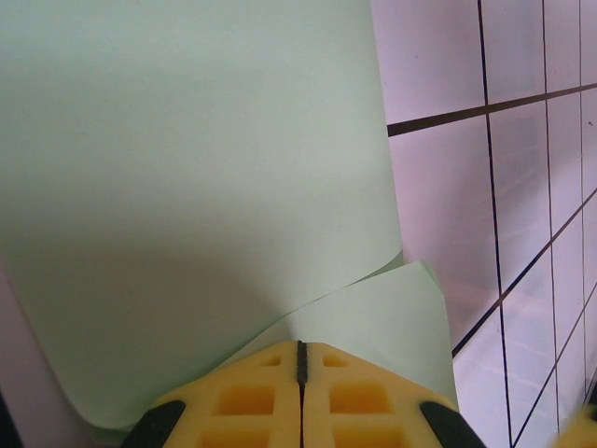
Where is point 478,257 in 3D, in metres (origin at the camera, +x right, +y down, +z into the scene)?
(0.088, 0.015, 0.177)

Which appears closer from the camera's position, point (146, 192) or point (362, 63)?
point (146, 192)

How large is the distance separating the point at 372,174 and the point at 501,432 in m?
0.187

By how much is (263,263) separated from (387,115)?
6.8cm

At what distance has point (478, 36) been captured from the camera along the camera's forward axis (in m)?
0.166

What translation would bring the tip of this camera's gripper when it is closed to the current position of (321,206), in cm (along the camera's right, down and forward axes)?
(0.5, -4.0, 0.9)

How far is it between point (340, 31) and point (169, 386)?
10.1cm

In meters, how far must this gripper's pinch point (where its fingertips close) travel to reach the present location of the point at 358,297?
0.029

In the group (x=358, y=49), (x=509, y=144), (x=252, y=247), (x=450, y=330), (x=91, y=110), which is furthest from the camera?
(x=509, y=144)

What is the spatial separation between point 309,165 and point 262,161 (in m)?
0.015

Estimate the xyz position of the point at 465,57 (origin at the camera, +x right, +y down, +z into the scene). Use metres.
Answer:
(0.073, -0.073, 0.159)

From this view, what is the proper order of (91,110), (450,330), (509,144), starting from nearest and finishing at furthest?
(91,110) → (450,330) → (509,144)

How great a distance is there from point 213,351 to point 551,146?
0.896ft

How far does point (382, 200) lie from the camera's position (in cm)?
12.2

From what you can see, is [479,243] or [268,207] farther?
[479,243]

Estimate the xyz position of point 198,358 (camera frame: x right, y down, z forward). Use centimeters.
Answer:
(-2.1, 2.9, 7.9)

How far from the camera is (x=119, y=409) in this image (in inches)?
2.70

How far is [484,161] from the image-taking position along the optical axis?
6.94 inches

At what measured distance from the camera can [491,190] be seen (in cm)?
18.3

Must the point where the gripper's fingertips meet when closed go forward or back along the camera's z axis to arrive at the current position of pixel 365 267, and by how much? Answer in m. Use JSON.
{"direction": "forward", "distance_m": 0.023}

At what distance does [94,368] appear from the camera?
65mm

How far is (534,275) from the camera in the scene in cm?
23.8

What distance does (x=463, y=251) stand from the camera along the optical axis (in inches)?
6.48

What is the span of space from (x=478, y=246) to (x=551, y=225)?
127mm

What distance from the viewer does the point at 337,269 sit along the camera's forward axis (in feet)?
0.355

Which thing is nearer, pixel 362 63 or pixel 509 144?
pixel 362 63

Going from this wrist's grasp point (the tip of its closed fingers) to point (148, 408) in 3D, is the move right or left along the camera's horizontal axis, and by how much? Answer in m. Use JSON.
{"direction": "left", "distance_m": 0.031}
